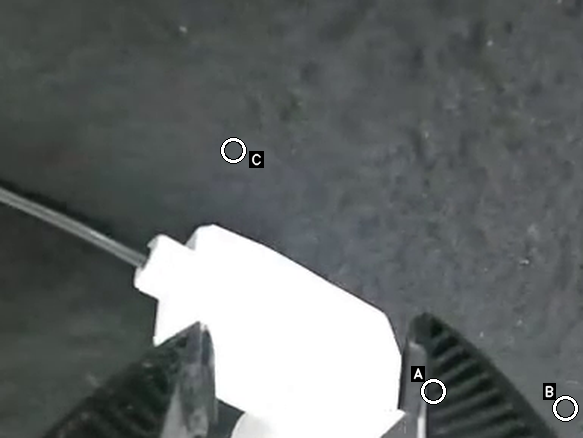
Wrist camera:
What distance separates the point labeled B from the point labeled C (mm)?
123 mm.
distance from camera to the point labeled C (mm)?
132 mm.
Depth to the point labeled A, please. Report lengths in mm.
107 mm.
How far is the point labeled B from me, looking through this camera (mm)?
190 mm.
